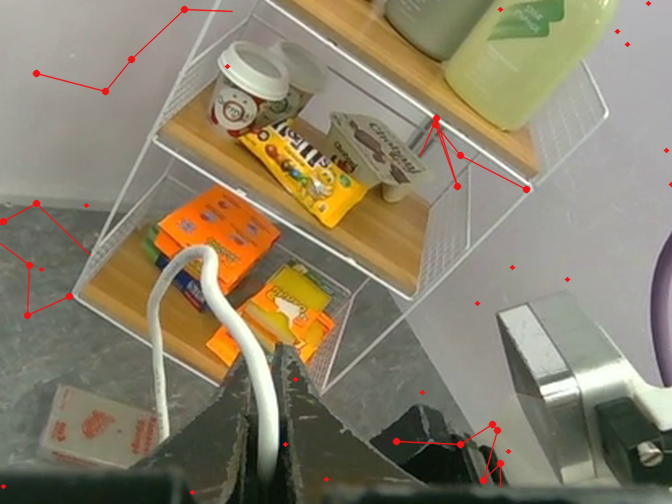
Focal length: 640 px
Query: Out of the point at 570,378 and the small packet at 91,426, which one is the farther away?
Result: The small packet at 91,426 is deeper.
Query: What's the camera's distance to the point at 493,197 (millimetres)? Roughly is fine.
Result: Maybe 991 millimetres.
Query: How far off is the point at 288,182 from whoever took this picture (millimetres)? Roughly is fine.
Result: Roughly 618 millimetres from the viewpoint.
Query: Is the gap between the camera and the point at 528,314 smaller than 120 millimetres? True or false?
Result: False.
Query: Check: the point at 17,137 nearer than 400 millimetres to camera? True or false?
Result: False.
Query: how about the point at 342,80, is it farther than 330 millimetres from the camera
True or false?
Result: True.
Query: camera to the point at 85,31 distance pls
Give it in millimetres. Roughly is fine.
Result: About 670 millimetres from the camera.
